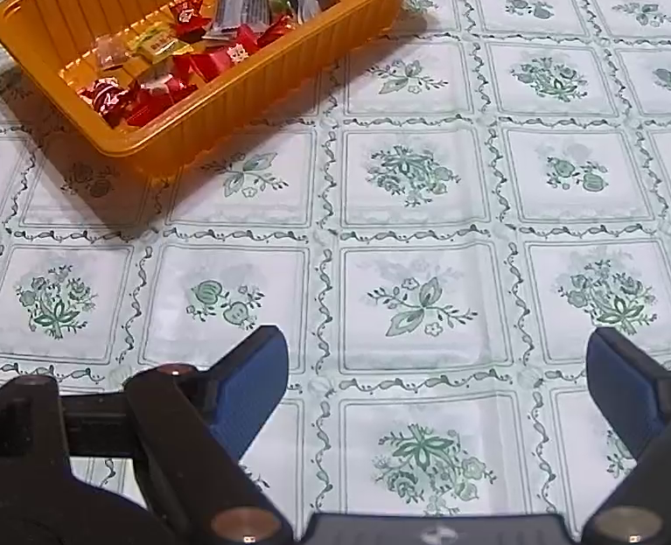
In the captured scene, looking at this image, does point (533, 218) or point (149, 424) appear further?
point (533, 218)

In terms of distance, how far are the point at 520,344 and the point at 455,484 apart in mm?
79

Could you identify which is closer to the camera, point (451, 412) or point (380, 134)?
point (451, 412)

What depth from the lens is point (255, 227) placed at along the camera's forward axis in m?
0.362

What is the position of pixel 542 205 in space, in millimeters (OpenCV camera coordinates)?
(119, -38, 362)

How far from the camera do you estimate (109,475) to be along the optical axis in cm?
29.5

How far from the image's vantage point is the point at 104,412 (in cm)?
9.7

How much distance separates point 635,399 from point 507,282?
23.2cm

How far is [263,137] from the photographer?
1.313 feet

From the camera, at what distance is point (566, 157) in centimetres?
38.1

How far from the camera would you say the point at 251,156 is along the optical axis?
0.392 metres

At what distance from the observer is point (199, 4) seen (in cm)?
45.8

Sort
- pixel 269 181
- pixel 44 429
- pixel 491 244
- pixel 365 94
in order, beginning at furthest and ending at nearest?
pixel 365 94 → pixel 269 181 → pixel 491 244 → pixel 44 429

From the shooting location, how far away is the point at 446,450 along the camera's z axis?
29.0cm

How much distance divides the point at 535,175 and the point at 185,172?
8.33 inches

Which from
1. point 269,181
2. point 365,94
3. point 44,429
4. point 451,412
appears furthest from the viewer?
point 365,94

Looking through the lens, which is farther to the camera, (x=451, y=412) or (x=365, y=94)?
(x=365, y=94)

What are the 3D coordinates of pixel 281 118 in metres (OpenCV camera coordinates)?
(-0.036, -0.097, 0.409)

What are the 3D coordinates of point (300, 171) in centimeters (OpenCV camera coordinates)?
(-2.1, -5.9, 38.3)

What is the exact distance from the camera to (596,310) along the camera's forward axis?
324mm

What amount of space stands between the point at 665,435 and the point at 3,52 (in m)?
0.539

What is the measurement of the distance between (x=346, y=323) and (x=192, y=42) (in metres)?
0.253

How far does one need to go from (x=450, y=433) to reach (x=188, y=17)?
1.113 ft
